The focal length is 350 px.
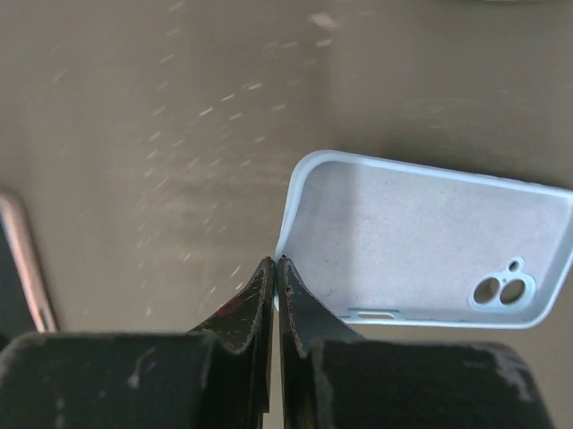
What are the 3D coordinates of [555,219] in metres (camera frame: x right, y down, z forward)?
(0.145, 0.001, 0.186)

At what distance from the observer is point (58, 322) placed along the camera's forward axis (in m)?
0.27

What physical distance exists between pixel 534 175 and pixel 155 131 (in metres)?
0.21

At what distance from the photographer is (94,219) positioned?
0.24m

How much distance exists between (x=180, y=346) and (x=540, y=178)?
0.670 ft

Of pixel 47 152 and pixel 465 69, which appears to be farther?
pixel 47 152

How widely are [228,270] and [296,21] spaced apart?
0.499 feet

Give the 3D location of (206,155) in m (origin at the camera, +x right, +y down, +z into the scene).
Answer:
(-0.048, -0.038, 0.212)

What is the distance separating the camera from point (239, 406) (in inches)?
2.12

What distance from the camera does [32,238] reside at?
0.26 metres

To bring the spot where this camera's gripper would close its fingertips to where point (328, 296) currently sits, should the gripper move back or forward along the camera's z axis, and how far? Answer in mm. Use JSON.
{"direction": "forward", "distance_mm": 33}

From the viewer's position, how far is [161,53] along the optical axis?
0.663 ft

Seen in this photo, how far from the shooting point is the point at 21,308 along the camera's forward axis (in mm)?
261

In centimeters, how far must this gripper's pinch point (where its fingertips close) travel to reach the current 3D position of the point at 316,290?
4.0

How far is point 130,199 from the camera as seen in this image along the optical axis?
231 mm

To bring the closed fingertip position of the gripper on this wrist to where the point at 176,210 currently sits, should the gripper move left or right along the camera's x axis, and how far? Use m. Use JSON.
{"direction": "left", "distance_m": 0.067}

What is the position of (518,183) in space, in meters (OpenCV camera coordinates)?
(0.119, -0.017, 0.178)

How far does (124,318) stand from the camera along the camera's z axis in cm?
25.9

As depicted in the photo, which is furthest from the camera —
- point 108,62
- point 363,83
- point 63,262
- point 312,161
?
point 63,262

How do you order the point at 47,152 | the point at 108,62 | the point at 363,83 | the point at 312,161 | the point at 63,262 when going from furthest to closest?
the point at 63,262
the point at 47,152
the point at 108,62
the point at 363,83
the point at 312,161

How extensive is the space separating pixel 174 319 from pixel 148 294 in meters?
0.03

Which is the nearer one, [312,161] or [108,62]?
[312,161]

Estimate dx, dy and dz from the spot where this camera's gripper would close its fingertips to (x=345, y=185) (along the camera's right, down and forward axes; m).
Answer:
(0.031, -0.035, 0.015)

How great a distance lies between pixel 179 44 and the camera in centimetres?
19.9

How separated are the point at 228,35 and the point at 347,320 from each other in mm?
168

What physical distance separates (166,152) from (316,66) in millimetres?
104

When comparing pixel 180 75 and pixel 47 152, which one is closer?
pixel 180 75
